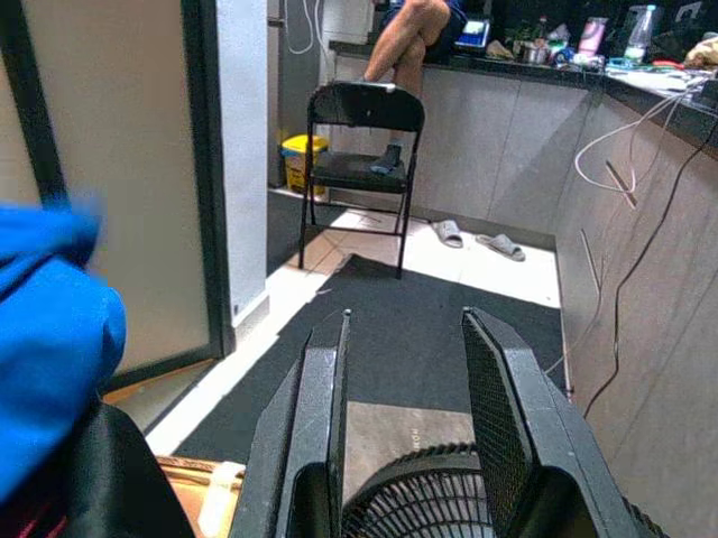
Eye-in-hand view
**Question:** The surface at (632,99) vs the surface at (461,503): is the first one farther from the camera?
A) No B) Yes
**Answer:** B)

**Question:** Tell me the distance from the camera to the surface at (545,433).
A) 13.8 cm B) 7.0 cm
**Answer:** B)

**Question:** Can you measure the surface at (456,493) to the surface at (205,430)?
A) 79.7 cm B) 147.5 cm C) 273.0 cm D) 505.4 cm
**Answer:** A)

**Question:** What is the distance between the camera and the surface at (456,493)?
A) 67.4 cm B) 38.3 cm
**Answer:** B)

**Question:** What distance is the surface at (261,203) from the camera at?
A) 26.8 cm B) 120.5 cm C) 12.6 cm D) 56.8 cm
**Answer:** B)

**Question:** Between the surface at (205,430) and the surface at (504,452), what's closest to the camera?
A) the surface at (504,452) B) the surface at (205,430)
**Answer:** A)

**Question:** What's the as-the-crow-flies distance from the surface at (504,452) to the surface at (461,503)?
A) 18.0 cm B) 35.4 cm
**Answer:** B)

